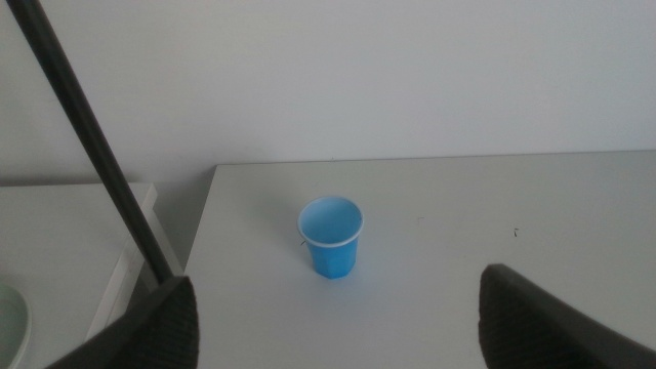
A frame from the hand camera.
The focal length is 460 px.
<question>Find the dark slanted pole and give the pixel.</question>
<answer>column 92, row 144</answer>
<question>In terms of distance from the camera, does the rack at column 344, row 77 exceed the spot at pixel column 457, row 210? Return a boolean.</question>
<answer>Rack not visible</answer>
